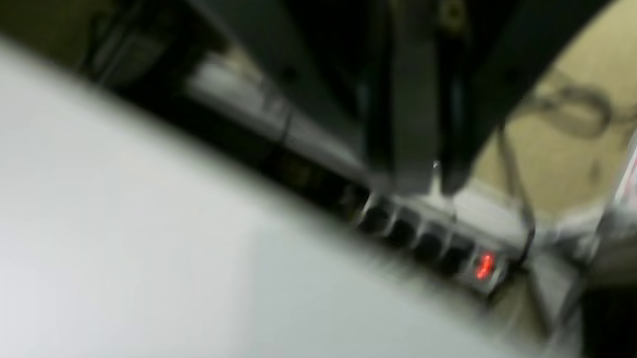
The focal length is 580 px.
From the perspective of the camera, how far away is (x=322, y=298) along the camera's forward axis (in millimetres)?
150

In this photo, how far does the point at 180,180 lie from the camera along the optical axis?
0.539 feet

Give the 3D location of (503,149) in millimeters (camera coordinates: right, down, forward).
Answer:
(282, -43, 865)

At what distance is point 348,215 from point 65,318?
70.1 centimetres

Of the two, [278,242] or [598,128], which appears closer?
[278,242]

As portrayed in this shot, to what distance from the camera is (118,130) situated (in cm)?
17.0

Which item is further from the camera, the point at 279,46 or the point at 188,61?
the point at 188,61

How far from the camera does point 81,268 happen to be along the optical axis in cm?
16.6

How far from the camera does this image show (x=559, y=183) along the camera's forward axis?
2.757 feet

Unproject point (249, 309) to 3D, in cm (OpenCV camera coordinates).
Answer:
(-1.7, 3.2, 15.6)

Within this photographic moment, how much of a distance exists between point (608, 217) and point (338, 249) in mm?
720

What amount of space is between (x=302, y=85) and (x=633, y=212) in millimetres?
793

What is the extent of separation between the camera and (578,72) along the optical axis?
0.862m

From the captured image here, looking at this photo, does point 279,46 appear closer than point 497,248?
Yes

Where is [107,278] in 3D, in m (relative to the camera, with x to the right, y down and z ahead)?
(-0.053, 0.025, 0.164)

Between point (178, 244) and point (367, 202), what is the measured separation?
0.700 meters

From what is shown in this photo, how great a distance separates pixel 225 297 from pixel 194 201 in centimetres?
2.6

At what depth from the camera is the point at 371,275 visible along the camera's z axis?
14.9 centimetres

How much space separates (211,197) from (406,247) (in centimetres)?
69.4

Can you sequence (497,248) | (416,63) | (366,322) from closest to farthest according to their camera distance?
(416,63), (366,322), (497,248)

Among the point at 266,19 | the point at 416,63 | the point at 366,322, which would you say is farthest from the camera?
the point at 366,322

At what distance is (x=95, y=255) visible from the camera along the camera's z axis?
0.544ft

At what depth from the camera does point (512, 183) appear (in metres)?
0.854
